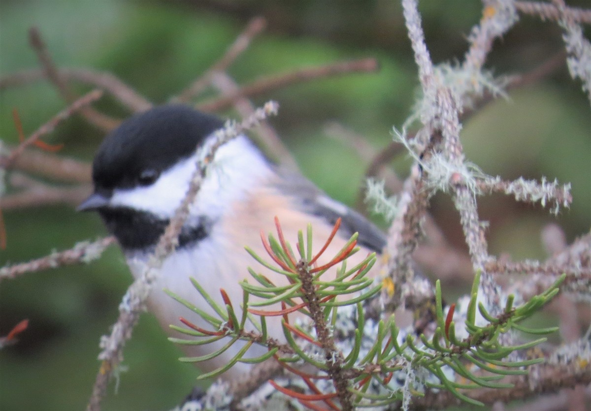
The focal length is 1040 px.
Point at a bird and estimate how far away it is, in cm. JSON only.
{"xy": [213, 217], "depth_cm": 17.7}
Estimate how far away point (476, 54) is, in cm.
14.2
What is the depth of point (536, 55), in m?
0.26
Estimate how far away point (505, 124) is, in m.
0.26
